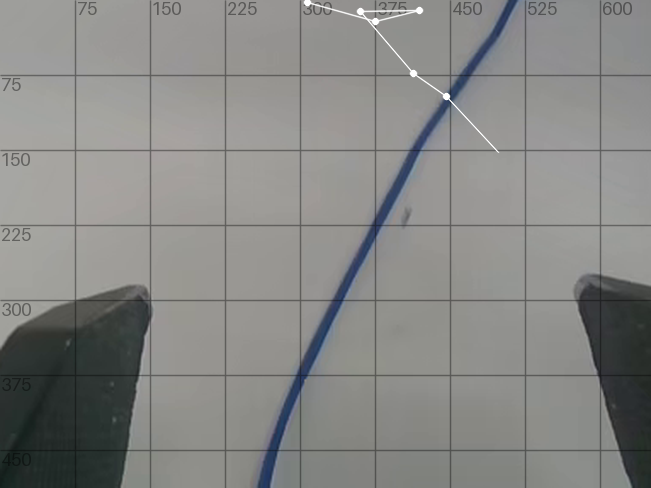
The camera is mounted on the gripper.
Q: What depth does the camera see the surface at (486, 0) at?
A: 0.191 meters
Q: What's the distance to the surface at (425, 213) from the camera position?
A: 0.160 meters
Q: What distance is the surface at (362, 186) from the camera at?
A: 0.163 meters
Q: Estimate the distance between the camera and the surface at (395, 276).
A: 0.151 meters
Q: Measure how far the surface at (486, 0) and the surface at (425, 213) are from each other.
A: 0.073 meters
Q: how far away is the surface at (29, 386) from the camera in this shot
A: 0.066 meters
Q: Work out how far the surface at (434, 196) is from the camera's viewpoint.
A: 0.162 meters
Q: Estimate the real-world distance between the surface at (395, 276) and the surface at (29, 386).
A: 0.097 meters
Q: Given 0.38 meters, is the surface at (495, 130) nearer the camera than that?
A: Yep
